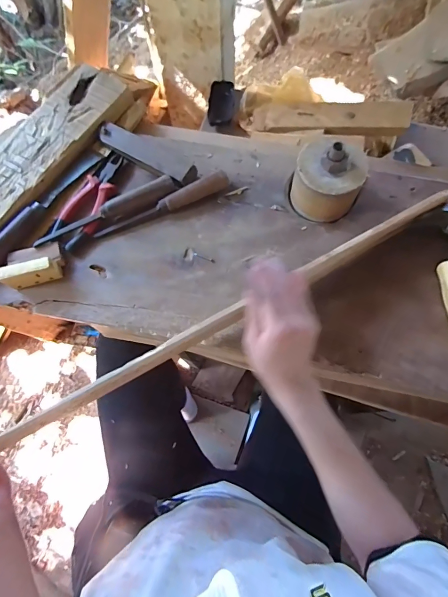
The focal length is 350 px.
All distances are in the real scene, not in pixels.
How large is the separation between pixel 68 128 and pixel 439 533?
138.8 centimetres

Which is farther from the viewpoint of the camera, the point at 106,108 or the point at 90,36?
the point at 90,36

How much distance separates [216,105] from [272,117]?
0.400ft

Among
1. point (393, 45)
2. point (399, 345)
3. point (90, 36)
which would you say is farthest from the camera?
point (393, 45)

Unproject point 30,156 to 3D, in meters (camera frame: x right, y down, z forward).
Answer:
(-0.327, -0.241, 0.589)

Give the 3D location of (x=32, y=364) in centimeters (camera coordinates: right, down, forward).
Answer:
(-76.4, 26.4, 139.0)

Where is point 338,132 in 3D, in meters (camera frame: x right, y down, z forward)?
(0.218, -0.316, 0.661)

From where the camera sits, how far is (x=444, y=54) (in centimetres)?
129.5

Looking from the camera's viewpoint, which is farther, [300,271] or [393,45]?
[393,45]

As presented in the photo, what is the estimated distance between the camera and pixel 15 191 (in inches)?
22.39

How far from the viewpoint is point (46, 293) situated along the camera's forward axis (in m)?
0.55

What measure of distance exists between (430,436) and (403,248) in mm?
844

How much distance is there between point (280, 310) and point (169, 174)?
0.31 meters

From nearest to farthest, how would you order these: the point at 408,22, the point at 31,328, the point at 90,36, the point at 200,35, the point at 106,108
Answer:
1. the point at 106,108
2. the point at 200,35
3. the point at 90,36
4. the point at 31,328
5. the point at 408,22

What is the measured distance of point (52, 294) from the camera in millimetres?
552

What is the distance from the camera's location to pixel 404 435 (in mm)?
1120

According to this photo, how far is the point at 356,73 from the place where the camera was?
66.03 inches

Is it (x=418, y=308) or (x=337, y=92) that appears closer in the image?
(x=418, y=308)

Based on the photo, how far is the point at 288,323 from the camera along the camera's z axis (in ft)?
1.33

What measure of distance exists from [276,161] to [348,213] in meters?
0.15

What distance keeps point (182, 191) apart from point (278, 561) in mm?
493

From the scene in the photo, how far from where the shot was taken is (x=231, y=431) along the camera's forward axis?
3.658ft

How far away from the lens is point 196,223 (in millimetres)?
567
